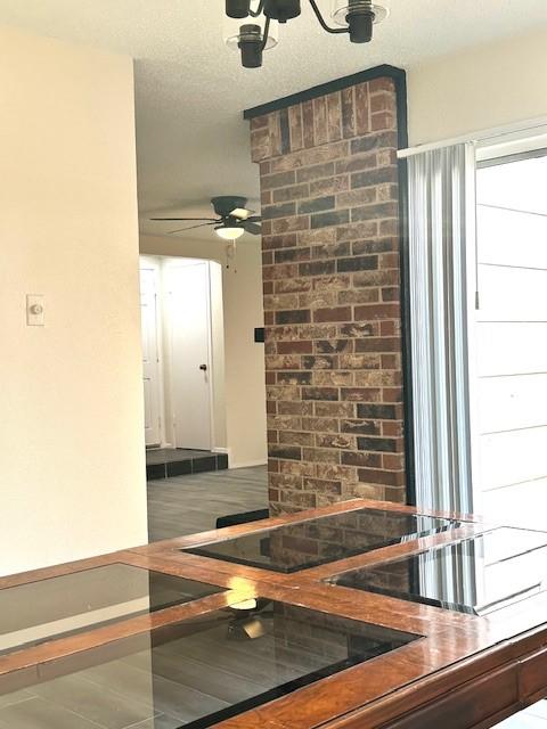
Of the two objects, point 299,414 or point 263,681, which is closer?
point 263,681

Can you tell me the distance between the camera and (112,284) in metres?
3.64

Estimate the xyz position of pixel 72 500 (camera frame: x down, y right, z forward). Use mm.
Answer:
(563, -832, 3484)

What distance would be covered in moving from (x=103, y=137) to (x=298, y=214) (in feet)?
3.98

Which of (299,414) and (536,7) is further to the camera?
(299,414)

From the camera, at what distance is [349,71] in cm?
406

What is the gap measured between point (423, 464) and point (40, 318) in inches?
75.0

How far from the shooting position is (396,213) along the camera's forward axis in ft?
13.4

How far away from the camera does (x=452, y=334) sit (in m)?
3.96

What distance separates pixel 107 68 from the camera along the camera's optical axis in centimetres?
365

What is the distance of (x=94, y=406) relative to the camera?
357cm

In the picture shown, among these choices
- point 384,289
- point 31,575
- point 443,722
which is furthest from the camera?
point 384,289

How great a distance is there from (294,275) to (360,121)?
857 mm

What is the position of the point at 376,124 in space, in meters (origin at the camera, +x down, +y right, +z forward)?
(-1.17, 0.50, 4.10)

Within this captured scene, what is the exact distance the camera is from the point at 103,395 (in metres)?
3.60

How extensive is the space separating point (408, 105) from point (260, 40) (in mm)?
2376

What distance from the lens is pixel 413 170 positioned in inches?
159

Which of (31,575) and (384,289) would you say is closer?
(31,575)

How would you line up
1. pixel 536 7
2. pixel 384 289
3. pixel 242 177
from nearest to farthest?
pixel 536 7 < pixel 384 289 < pixel 242 177

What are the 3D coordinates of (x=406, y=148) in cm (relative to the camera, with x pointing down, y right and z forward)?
(-104, 64, 407)

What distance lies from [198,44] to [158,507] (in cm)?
443

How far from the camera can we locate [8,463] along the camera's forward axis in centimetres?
329

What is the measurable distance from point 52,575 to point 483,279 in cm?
306
